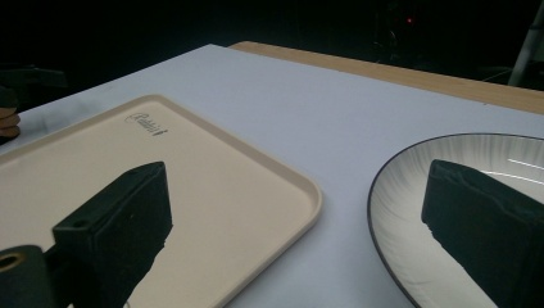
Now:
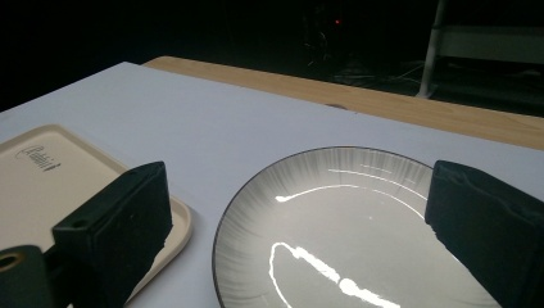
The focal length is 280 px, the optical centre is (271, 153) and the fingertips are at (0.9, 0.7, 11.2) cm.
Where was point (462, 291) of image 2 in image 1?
out of view
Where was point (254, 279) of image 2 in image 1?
[409, 264]
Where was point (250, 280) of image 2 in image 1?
[408, 265]
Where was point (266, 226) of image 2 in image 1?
[409, 210]
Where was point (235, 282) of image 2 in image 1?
[396, 264]
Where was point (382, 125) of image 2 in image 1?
[525, 117]
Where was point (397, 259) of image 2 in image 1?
out of view
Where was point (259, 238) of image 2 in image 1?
[405, 221]
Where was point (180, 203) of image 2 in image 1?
[312, 181]
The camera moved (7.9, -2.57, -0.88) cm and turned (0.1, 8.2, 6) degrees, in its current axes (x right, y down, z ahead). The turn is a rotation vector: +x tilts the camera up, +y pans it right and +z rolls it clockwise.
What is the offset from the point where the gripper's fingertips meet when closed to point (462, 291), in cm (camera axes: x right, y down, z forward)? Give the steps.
Same point in image 1: out of view, so can't triangulate
Depth by eye ≈ 17.5 cm
Right of the camera = (x − centre x) × depth / focal length = (462 − 271) × 17.5 / 280 = 11.9 cm
Down from the camera = (y − centre y) × depth / focal length = (291 − 153) × 17.5 / 280 = 8.6 cm
Offset = (right, down, depth) − fingertips = (11.9, 8.6, 17.5) − (0.9, 0.7, 11.2) = (11.0, 7.9, 6.3) cm
Would closing now pinch that exact spot? no
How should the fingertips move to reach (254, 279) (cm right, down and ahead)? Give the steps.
Same point in image 1: (409, 264)
Lens distortion: small
Corrected for the turn = (409, 264) rotated by (-0.1, -8.2, -6) degrees = (372, 246)
Disparity in x = 372 − 254 = 118 px
Pixels from centre = 372 − 271 = 101 px
Depth = (focal length × move right − pixels from centre × move ahead) / disparity = (280 × 7.9 − 101 × (-0.88)) / 118 = (2212 − (-88.88)) / 118 = 2300.88 / 118 = 19.5 cm
Right of the camera = (x − centre x) × depth / focal length = (254 − 271) × 19.5 / 280 = -1.2 cm
Down from the camera = (y − centre y) × depth / focal length = (279 − 153) × 19.5 / 280 = 8.8 cm
Offset = (right, down, depth) − fingertips = (-1.2, 8.8, 19.5) − (0.9, 0.7, 11.2) = (-2.1, 8.1, 8.3) cm
Would closing now pinch that exact spot? no
